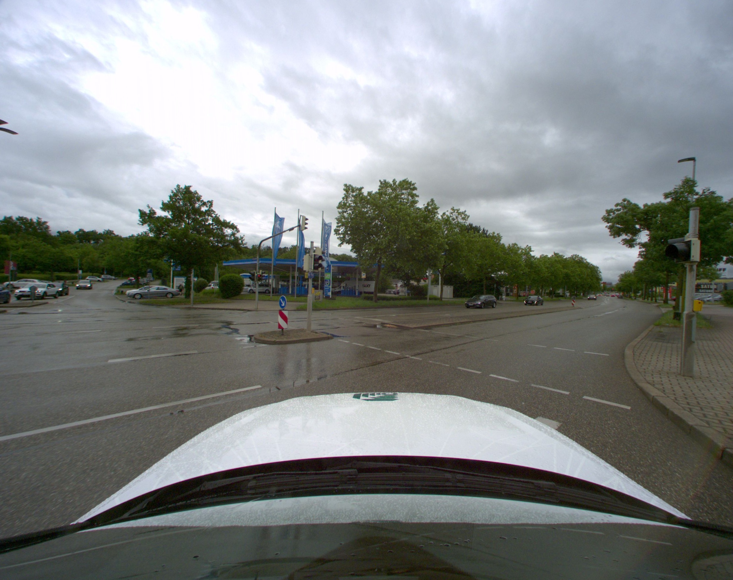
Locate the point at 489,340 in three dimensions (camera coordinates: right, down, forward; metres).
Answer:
(3.86, 1.68, 8.97)

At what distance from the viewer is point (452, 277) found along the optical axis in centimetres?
6495

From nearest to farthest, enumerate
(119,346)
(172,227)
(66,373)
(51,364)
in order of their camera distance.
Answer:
(66,373) → (51,364) → (119,346) → (172,227)

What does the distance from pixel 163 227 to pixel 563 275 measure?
75.7m

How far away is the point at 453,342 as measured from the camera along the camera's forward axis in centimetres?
842

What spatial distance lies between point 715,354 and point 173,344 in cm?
1345

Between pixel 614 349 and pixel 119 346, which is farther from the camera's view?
pixel 614 349

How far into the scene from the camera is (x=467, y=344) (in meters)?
8.06

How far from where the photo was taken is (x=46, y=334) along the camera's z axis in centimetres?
833

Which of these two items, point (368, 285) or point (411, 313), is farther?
point (368, 285)

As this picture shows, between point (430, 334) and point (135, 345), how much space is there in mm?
8707

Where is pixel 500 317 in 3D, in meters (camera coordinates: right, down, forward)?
(8.05, 1.78, 17.16)

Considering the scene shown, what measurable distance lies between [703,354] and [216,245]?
32.2 m

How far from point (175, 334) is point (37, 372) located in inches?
158

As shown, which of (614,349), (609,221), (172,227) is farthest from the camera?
(172,227)

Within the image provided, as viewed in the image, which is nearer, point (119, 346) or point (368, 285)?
point (119, 346)

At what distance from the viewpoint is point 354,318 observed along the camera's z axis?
15.1 m

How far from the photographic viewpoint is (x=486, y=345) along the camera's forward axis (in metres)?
8.02

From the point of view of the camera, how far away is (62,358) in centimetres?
563

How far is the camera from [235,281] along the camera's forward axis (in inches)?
1254

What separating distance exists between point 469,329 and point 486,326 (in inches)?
63.2

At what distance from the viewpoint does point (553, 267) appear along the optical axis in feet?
204

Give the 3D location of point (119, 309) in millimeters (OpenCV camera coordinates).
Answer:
(-16346, 1378, 17797)
